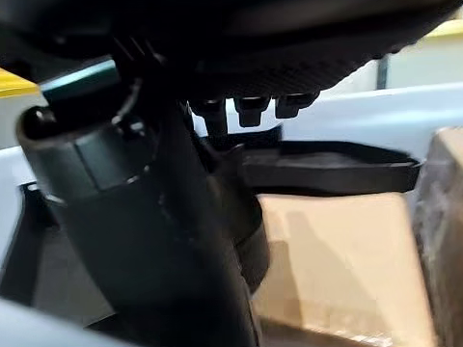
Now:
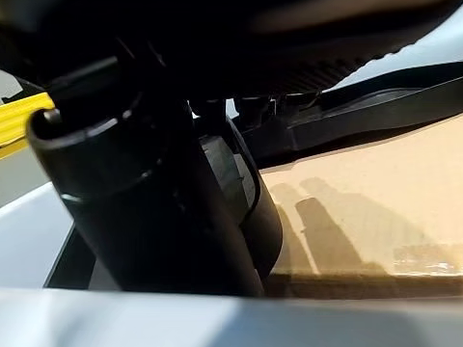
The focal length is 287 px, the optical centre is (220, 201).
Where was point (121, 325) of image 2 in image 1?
out of view
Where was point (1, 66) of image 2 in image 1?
on the gripper
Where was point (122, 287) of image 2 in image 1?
on the gripper
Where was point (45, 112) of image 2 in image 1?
on the gripper
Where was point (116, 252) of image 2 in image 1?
on the gripper
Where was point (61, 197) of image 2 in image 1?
on the gripper
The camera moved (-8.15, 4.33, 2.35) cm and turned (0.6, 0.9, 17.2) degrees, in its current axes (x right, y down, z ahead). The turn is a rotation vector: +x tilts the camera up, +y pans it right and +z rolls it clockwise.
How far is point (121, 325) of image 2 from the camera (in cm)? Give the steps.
Match in image 1: out of view, so can't triangulate
Estimated depth: about 6.4 cm
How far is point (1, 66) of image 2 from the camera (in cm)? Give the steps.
Match in image 1: it moves with the camera, so can't triangulate
Estimated depth: about 5.6 cm
